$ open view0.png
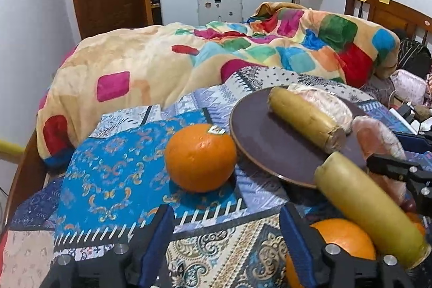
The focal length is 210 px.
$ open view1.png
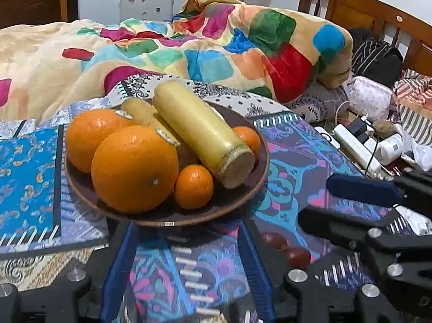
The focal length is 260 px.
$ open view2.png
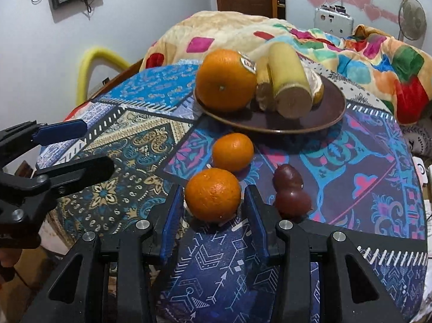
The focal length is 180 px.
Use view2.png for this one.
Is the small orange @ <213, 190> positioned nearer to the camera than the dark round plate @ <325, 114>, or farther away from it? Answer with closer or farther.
closer
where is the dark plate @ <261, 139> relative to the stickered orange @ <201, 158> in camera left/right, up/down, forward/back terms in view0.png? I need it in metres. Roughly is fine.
0.06 metres right; 0.02 metres up; 0.07 metres forward
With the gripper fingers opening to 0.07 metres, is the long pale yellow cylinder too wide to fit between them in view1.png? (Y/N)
N
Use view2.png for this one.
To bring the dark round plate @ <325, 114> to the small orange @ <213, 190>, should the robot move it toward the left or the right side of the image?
left
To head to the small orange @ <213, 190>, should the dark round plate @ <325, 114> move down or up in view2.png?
down
